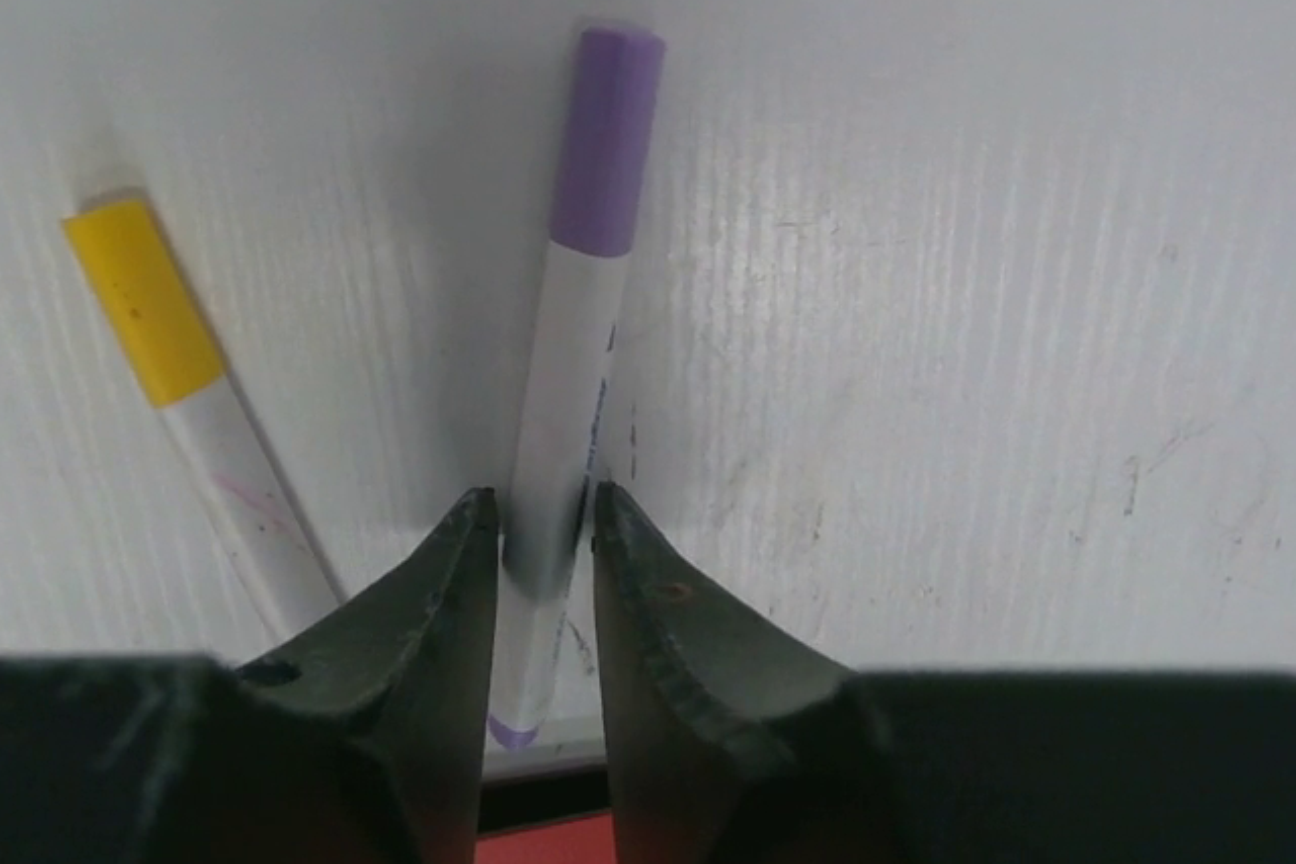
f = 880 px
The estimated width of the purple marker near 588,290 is 1.3 cm.
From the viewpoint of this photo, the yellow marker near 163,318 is 13.4 cm away.
